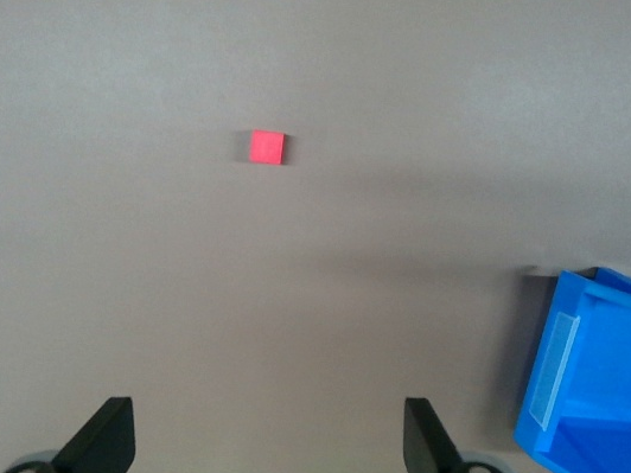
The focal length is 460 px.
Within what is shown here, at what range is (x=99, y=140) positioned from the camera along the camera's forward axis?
0.540m

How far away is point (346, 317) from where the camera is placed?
60.2cm

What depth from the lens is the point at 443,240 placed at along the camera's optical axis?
1.910 feet

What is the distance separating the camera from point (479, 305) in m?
0.605

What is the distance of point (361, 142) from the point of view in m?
0.552

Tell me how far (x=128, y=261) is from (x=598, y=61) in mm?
607

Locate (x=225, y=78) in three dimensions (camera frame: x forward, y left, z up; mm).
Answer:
(531, 103, 181)

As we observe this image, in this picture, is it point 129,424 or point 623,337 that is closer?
point 129,424

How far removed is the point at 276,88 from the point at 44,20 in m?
0.269

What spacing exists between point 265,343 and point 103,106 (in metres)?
0.353

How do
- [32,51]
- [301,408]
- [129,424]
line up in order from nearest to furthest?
1. [129,424]
2. [32,51]
3. [301,408]

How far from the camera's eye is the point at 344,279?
59.0cm

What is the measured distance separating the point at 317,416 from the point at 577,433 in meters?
0.354

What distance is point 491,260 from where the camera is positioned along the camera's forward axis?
59.1 centimetres

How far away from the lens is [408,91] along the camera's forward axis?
1.773 ft

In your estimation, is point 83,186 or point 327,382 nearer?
point 83,186

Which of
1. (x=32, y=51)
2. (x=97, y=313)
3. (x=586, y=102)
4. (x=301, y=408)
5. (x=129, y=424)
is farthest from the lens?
(x=301, y=408)

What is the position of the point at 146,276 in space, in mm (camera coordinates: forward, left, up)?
(580, 217, -52)

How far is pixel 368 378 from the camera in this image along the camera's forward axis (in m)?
0.624

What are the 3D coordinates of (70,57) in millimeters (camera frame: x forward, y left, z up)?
(518, 279, 204)

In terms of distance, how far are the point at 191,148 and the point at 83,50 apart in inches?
6.30

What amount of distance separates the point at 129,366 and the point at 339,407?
0.294 m
